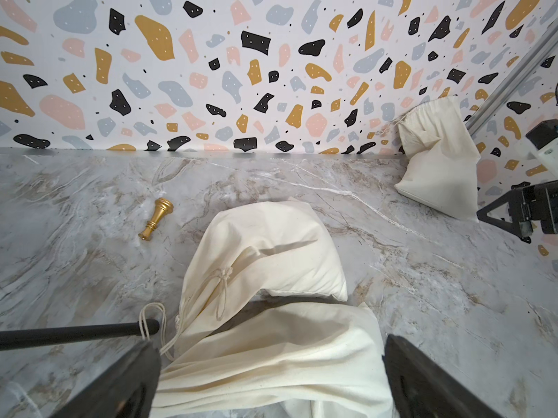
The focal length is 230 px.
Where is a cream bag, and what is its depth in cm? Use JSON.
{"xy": [439, 182], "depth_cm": 51.4}
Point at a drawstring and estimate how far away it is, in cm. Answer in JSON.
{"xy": [221, 273], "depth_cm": 27.7}
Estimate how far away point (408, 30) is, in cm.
45.8
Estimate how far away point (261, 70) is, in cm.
43.9
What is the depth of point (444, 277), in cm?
44.9
